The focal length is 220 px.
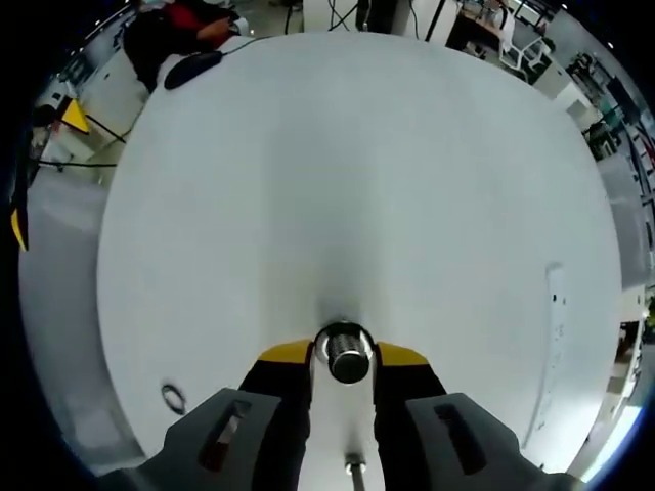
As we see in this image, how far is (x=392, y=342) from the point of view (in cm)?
14.9

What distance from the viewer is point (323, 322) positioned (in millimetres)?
151

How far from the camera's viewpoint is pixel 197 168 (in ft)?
0.56

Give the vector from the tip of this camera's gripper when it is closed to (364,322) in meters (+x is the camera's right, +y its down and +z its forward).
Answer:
(0.018, -0.009, 0.026)

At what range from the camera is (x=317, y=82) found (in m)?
0.20

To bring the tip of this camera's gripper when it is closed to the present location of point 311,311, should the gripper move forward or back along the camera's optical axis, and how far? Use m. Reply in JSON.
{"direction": "forward", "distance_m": 0.027}

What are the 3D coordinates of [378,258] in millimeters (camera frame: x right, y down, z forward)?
(32, 6, 161)

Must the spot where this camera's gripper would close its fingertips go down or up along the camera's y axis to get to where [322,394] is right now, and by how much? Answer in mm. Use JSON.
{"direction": "down", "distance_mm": 49}

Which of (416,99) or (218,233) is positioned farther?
(416,99)

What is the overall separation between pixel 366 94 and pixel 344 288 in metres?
0.21

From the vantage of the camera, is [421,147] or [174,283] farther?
[421,147]

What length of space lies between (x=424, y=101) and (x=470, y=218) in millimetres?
149

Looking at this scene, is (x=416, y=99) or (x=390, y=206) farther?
(x=416, y=99)

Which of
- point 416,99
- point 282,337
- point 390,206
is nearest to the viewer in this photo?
point 282,337

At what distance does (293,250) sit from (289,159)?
81mm

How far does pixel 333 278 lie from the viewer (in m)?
0.16

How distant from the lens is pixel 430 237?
0.543ft

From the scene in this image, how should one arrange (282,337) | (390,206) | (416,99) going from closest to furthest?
(282,337)
(390,206)
(416,99)

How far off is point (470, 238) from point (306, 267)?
5.62 inches

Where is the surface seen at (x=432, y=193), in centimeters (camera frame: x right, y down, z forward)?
(8.5, -4.9, 17.3)

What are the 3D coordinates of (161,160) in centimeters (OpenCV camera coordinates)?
(-20.1, -10.4, 17.5)

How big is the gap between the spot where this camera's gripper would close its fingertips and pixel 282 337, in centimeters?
4.8

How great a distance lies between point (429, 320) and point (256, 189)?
17.6 cm

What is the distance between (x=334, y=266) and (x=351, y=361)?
82 mm

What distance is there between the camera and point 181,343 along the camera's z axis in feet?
0.47

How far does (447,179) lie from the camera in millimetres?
177

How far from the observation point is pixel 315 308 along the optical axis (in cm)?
15.3
